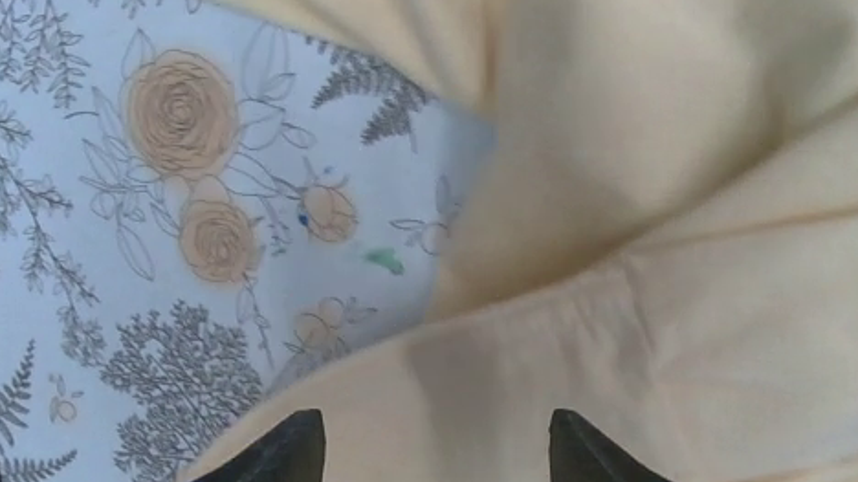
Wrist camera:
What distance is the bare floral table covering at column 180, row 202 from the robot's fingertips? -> About 0.135 m.
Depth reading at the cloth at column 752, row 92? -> About 0.162 m.
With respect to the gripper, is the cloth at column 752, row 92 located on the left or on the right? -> Right.
